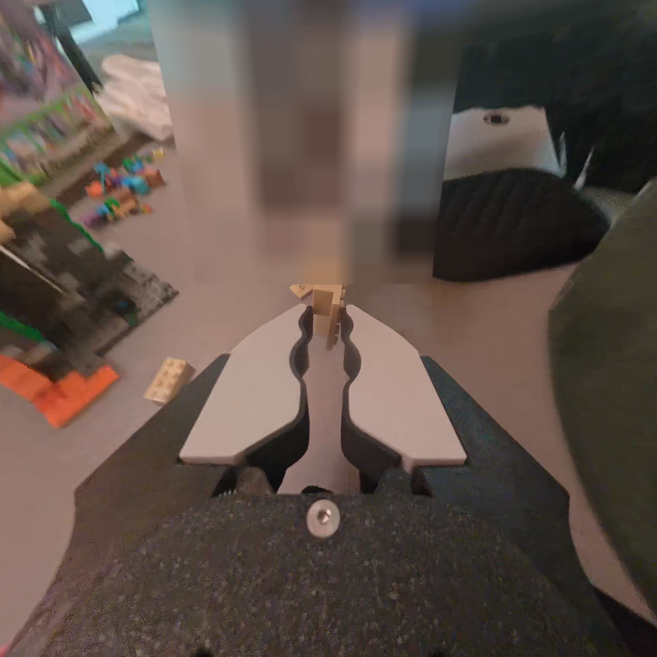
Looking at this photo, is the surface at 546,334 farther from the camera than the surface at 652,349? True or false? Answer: True.
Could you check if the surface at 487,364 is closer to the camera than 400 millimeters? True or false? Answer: True.
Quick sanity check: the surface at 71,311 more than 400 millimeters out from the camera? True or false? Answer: False.
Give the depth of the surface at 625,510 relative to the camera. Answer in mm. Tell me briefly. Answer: The camera sees the surface at 625,510 at a depth of 138 millimeters.
